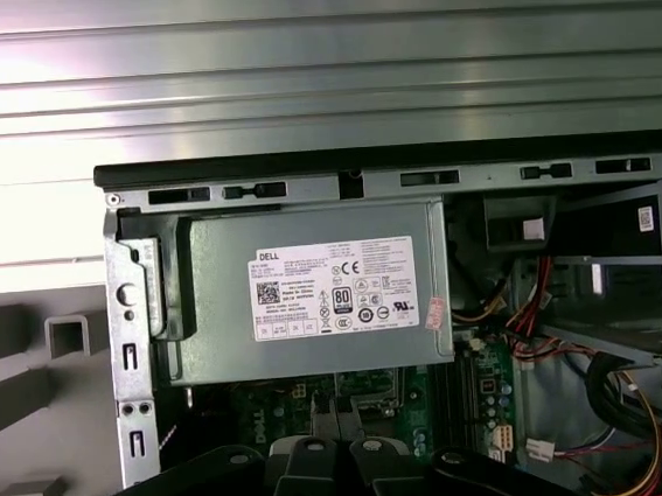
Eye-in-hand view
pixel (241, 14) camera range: 0.374 m
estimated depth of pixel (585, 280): 0.379 m
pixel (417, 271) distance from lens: 0.219 m
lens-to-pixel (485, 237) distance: 0.227 m
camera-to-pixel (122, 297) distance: 0.196 m
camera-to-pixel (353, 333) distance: 0.216 m
